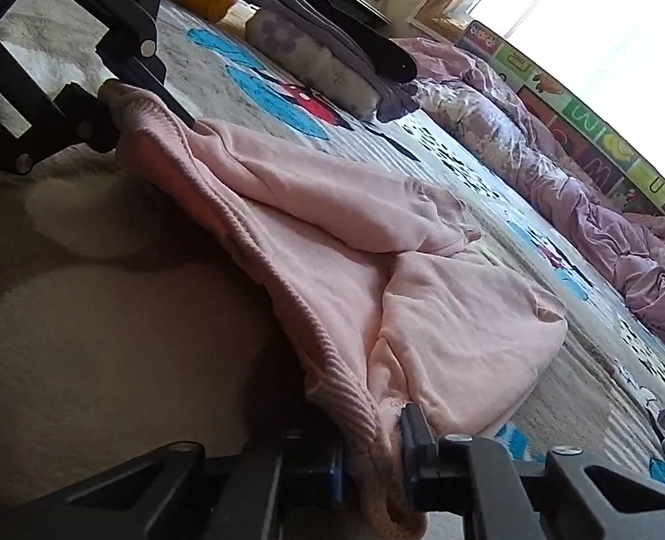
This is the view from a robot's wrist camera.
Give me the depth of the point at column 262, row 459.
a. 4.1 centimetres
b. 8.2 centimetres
b.
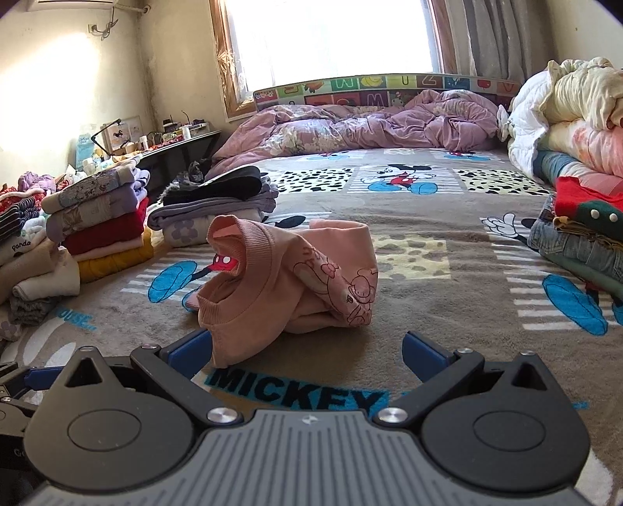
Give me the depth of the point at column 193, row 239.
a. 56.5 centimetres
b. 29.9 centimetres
a.
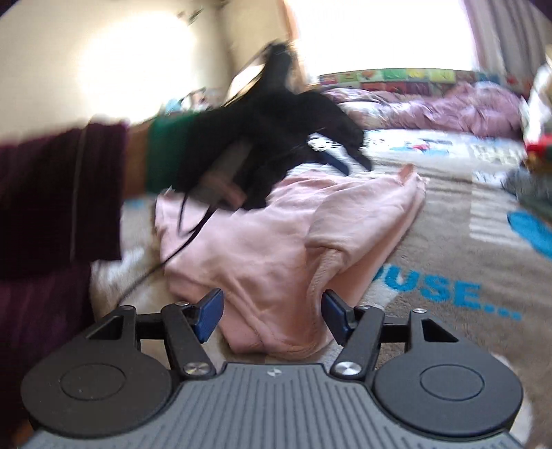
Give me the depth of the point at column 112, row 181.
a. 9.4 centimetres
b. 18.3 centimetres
b.
